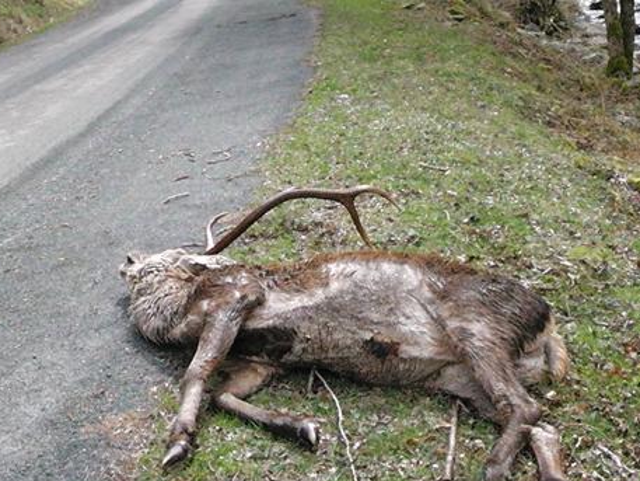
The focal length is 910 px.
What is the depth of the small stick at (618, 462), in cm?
493.4
